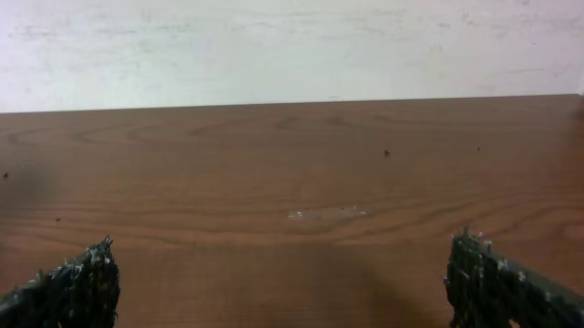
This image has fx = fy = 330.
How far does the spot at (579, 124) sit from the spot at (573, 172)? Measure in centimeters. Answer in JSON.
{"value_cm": 15.6}
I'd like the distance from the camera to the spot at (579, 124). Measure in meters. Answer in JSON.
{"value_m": 0.511}
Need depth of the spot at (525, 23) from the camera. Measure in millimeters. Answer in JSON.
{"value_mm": 562}
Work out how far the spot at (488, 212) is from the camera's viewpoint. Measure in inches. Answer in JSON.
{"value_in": 13.9}
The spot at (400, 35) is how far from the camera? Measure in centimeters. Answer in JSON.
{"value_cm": 55.8}
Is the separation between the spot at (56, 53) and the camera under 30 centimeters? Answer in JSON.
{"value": false}
